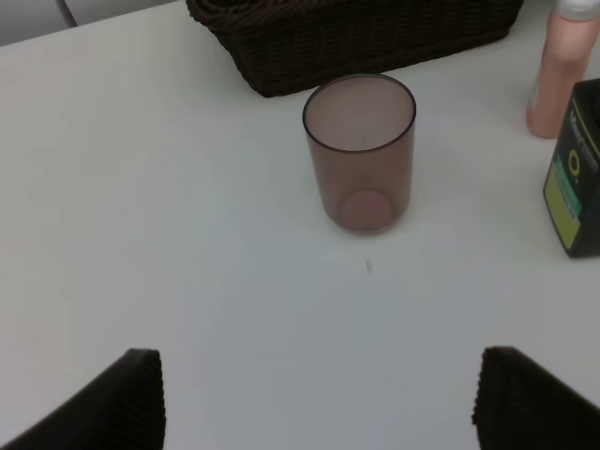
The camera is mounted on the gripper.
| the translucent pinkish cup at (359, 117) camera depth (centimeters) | 37.3 |
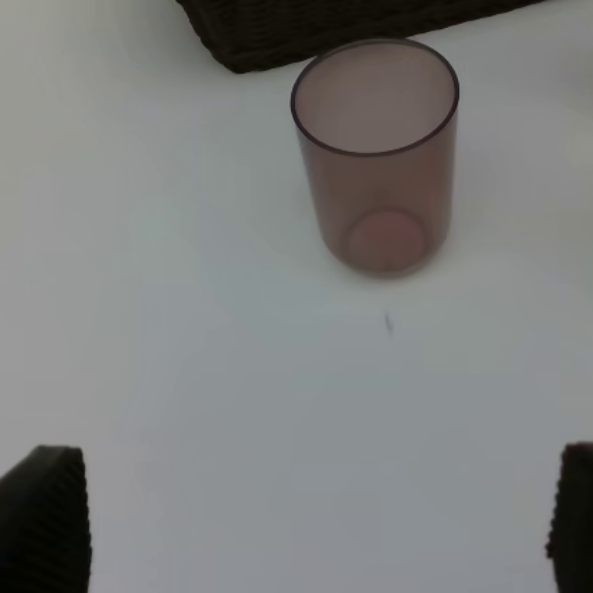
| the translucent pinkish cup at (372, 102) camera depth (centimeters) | 37.3 |
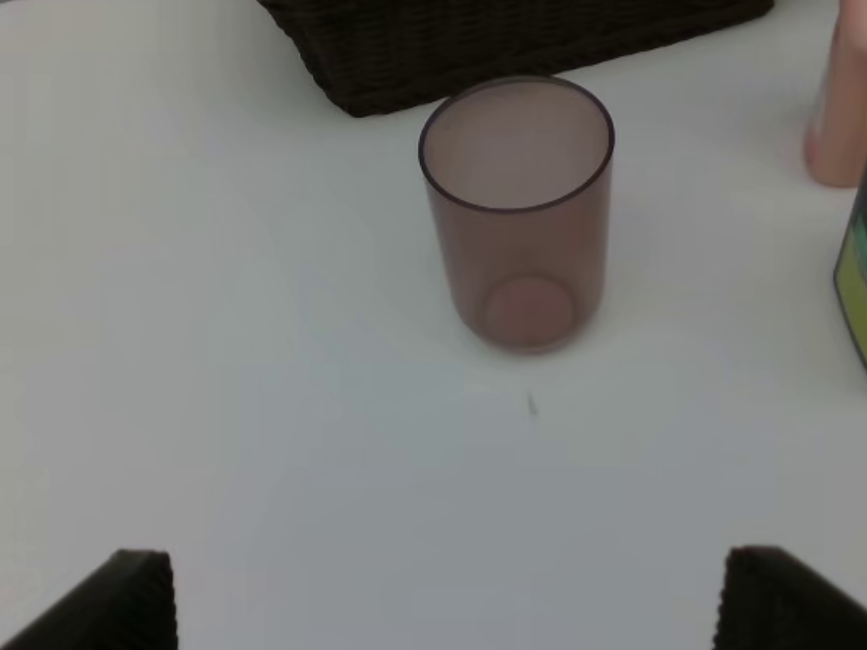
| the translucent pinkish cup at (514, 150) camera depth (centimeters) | 37.9 |
